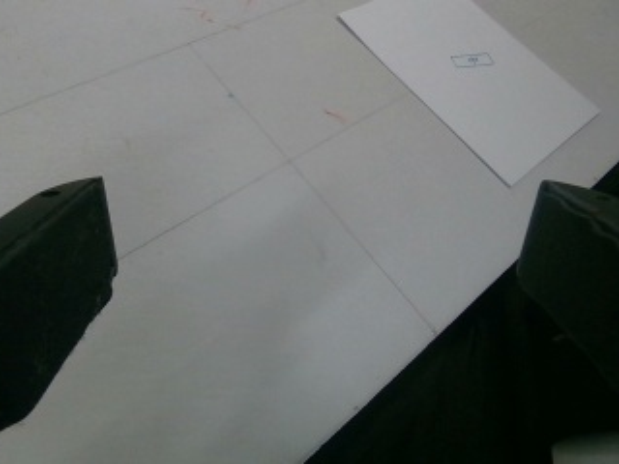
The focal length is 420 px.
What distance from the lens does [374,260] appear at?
7.72 inches

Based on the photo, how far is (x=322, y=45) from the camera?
25.1 centimetres

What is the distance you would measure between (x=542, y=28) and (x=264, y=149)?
0.239 metres

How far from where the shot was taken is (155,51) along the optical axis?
22.0cm

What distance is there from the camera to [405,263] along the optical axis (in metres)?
0.199

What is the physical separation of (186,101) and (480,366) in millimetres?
186

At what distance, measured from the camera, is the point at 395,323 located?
0.185 metres

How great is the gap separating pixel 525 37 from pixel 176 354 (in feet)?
1.005

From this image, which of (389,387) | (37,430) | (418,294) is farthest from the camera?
(418,294)

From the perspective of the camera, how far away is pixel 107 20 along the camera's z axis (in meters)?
0.221

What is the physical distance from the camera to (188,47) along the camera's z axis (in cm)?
22.6

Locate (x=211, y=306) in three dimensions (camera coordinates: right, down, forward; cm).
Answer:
(-4.0, 3.0, 16.9)

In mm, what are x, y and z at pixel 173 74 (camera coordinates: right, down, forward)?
(-72, -83, 216)

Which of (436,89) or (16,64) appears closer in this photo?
(16,64)

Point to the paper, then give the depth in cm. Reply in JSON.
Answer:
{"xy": [469, 82], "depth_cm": 26.5}

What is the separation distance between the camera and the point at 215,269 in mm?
176

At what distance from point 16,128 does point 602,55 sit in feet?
1.229

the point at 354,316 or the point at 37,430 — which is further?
the point at 354,316
